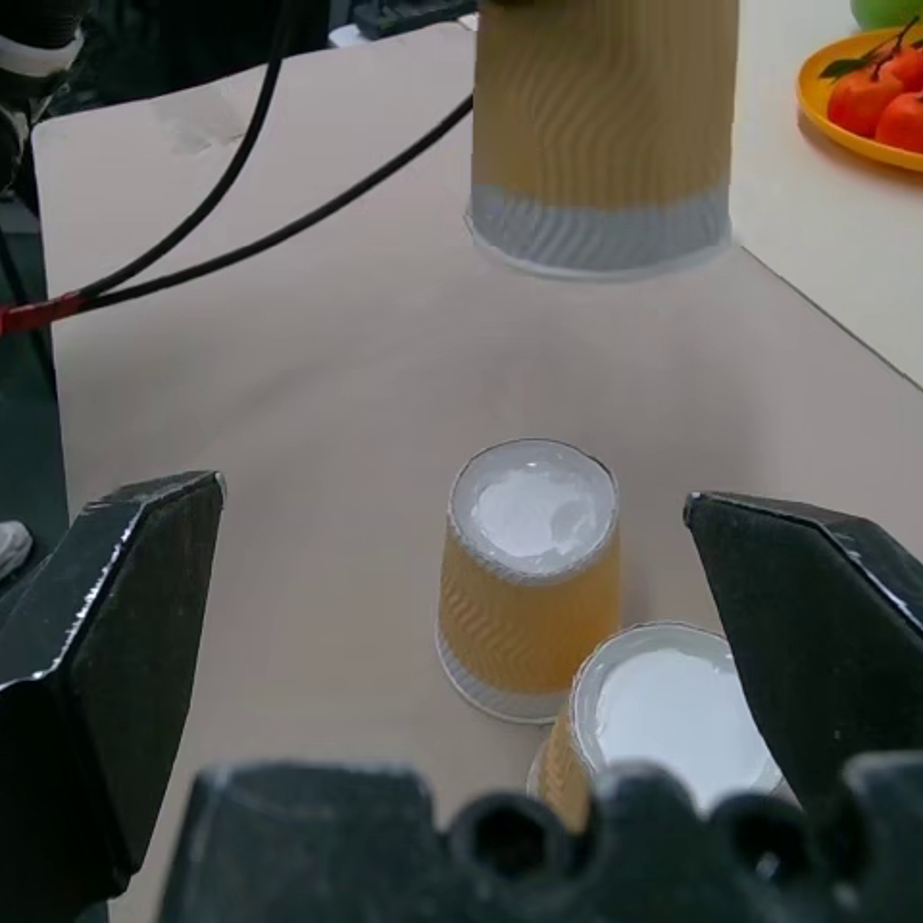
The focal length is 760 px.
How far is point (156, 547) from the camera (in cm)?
7.5
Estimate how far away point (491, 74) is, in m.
0.24
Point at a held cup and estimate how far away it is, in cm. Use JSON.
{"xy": [604, 135], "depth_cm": 23.3}
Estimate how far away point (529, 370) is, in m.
0.38
